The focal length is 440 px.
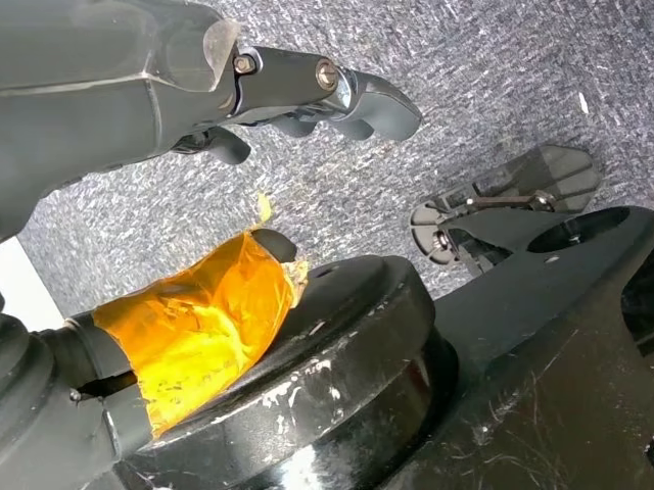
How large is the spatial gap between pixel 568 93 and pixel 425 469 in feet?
1.924

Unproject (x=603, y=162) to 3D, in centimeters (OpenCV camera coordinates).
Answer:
(34.8, -10.4, 57.4)

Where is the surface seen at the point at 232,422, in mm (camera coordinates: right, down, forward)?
(-23, 42, 103)

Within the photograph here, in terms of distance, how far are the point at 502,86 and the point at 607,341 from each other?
52.3cm

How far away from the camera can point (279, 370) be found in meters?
0.107

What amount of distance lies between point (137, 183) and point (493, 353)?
1050 mm

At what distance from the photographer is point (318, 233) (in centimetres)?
81.3

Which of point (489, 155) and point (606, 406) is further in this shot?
point (489, 155)

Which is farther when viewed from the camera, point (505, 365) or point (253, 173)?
point (253, 173)

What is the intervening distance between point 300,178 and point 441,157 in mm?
256

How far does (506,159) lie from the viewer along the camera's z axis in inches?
24.58

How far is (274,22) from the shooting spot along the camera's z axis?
72.3 centimetres

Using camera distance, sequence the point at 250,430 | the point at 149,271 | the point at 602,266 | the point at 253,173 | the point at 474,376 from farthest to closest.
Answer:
the point at 149,271
the point at 253,173
the point at 602,266
the point at 474,376
the point at 250,430

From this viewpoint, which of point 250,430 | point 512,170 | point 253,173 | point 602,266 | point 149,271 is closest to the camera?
point 250,430

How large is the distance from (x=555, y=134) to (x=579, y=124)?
29 mm

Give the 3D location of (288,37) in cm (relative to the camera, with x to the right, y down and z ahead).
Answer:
(-6.4, -34.2, 72.1)

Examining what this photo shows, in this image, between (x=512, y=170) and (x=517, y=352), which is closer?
(x=517, y=352)

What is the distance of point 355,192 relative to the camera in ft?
2.477

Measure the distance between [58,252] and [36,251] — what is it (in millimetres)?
134

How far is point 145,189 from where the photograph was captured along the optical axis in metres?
1.034

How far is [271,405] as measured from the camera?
10.3 cm

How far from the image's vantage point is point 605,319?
0.522 ft

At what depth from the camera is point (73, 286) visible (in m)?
1.308
